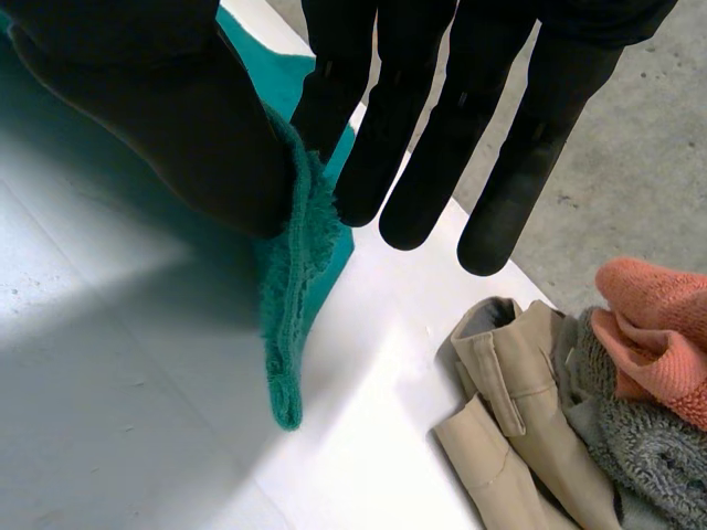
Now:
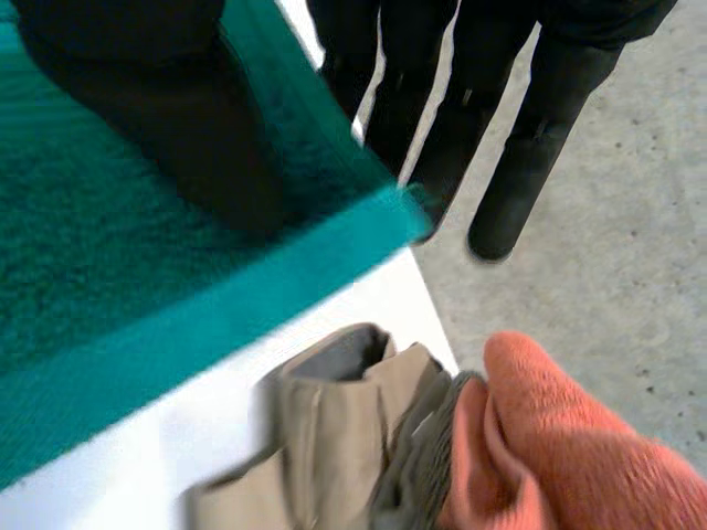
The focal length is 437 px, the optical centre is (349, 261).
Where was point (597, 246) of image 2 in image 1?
[661, 169]
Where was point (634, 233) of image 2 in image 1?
[692, 144]
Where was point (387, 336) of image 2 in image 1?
[510, 300]
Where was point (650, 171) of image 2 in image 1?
[684, 85]
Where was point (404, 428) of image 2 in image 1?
[557, 362]
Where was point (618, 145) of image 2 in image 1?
[643, 74]
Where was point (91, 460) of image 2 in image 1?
[370, 418]
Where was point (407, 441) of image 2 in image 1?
[563, 368]
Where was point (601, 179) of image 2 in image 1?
[640, 110]
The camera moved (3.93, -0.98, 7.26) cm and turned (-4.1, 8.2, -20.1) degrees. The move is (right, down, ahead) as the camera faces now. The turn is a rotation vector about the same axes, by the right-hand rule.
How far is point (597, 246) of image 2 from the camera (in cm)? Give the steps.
Match in image 1: (661, 169)
Lens distortion: small
Corrected for the turn = (661, 169) rotated by (4.1, -8.2, 20.1) degrees = (594, 240)
Shift in y = 240 - 246 = -6 px, too small to triangulate
Depth by eye ≈ 50.3 cm
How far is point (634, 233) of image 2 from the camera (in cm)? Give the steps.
Match in image 1: (692, 144)
Lens distortion: small
Corrected for the turn = (692, 144) rotated by (4.1, -8.2, 20.1) degrees = (626, 229)
Shift in x = 626 - 634 = -8 px, too small to triangulate
Depth by eye ≈ 48.7 cm
